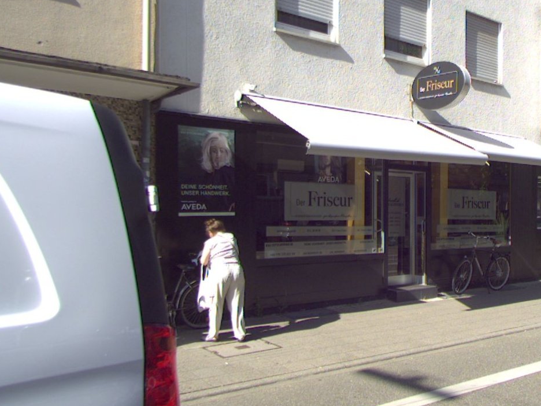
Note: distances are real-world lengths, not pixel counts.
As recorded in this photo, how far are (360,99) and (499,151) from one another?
253cm

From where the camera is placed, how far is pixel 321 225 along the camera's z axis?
9.29 m

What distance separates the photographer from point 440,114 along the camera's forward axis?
1078 centimetres

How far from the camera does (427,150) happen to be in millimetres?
7927

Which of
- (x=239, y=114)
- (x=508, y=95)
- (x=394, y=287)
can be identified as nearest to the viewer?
(x=239, y=114)

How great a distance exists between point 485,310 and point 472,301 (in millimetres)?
714

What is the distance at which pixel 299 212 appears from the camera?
9.11 meters

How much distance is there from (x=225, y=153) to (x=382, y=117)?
278 centimetres

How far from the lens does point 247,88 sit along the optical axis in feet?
28.4

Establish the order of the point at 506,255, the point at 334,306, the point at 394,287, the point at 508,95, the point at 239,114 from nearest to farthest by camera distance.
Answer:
the point at 239,114 → the point at 334,306 → the point at 394,287 → the point at 506,255 → the point at 508,95

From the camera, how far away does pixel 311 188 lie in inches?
363

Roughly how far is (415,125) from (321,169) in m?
1.78

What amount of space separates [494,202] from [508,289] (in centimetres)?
182

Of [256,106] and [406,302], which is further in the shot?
[406,302]

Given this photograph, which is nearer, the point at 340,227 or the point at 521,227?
the point at 340,227

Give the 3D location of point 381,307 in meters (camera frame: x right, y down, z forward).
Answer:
(1.82, 1.66, 9.24)

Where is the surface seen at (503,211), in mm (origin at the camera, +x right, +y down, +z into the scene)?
(5119, 184, 12009)

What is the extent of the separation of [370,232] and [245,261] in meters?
2.33

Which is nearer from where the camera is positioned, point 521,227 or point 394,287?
point 394,287

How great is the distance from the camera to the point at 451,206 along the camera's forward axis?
10977 millimetres

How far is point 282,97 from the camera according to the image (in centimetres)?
868

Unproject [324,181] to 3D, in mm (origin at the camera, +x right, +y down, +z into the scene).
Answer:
(902, -334, 9435)

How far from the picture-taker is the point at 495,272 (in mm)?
10983
